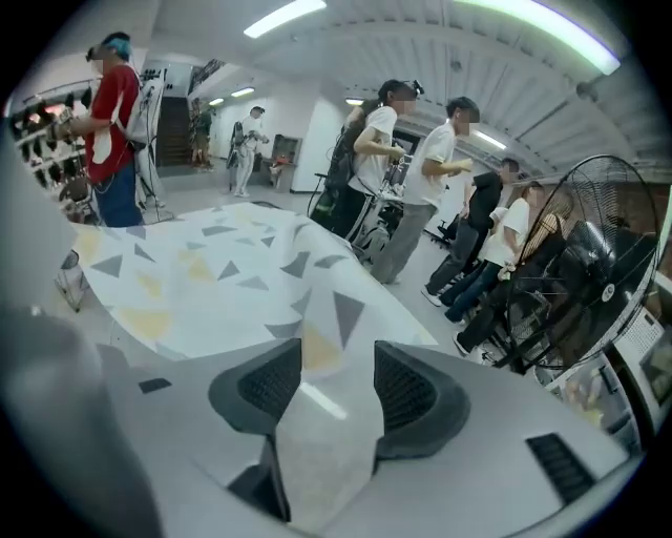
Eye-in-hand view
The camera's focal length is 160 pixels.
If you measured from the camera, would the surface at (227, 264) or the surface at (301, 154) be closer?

The surface at (227, 264).

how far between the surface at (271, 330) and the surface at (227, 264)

I'd say 0.7 feet.

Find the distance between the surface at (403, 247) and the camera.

Somewhere near 4.2 feet.

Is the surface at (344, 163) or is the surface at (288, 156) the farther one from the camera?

The surface at (288, 156), it's more distant.

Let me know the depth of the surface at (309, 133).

Estimated at 10.0 feet.

